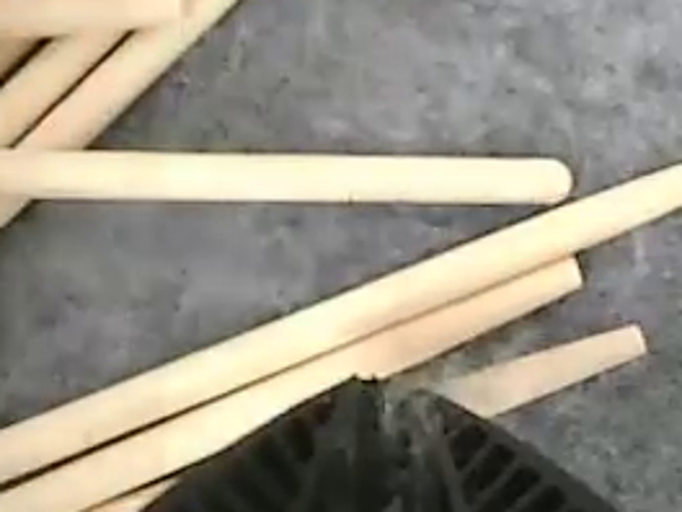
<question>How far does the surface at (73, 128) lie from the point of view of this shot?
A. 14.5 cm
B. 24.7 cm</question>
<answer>A</answer>
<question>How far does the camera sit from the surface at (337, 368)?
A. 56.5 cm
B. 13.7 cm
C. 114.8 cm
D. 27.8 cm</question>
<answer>B</answer>
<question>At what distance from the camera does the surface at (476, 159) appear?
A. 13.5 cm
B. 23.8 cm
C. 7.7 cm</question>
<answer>A</answer>
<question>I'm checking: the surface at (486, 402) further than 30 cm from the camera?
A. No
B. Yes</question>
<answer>A</answer>
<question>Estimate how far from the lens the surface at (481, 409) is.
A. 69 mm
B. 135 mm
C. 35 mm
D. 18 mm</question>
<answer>B</answer>
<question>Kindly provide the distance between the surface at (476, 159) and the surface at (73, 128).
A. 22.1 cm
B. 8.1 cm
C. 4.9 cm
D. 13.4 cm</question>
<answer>C</answer>
